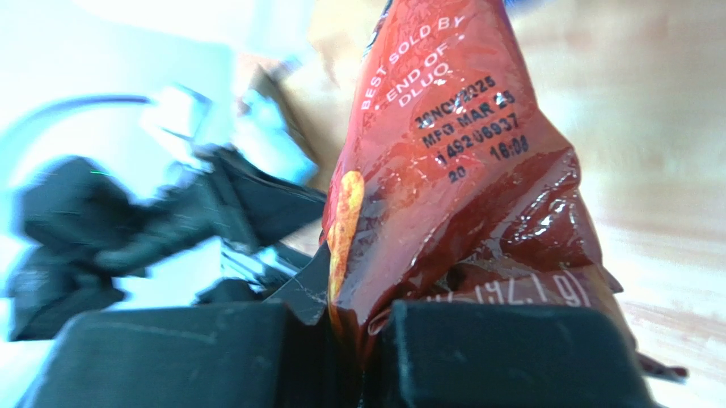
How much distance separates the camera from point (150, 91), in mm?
About 681mm from the camera.
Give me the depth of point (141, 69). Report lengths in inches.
Maybe 26.1in.
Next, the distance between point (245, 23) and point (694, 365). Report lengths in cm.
That's roughly 57.3cm.
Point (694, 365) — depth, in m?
The depth is 0.240m.
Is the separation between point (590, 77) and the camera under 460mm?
yes
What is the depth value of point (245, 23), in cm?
The depth is 49.3cm.
